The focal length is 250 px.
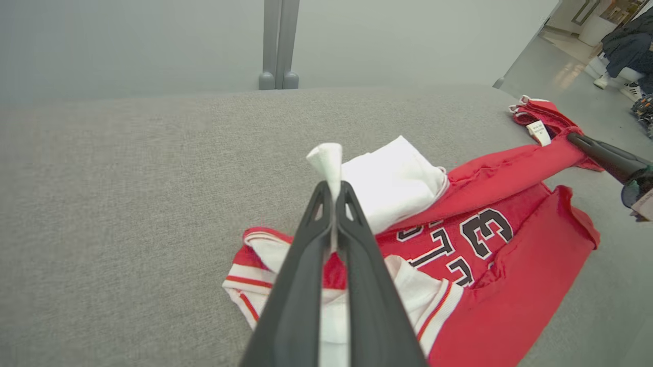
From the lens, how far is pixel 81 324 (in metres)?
0.148

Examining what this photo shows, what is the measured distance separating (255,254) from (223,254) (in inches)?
1.06

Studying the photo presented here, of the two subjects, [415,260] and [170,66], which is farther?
[170,66]

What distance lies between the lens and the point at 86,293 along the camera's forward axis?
6.25 inches

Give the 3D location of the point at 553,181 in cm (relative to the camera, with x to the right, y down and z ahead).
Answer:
(34.8, 1.1, 36.9)

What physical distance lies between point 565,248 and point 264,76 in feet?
2.172

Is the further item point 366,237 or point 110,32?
point 110,32

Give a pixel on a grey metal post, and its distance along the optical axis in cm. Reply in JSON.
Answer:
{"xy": [277, 46], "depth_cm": 59.8}

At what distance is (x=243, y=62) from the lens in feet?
1.952

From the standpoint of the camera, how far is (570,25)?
347.1 cm

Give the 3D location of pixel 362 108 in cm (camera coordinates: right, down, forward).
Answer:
(5.7, -10.3, 38.3)

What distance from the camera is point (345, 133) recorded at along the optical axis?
1.064ft

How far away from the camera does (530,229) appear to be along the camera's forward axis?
0.912 ft

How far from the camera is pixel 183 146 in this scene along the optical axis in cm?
25.7

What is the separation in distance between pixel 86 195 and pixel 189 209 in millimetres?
86

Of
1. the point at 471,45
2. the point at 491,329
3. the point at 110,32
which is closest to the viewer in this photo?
the point at 491,329

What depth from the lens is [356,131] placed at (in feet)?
1.085

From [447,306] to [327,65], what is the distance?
0.651 meters

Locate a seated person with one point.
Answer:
[622, 50]
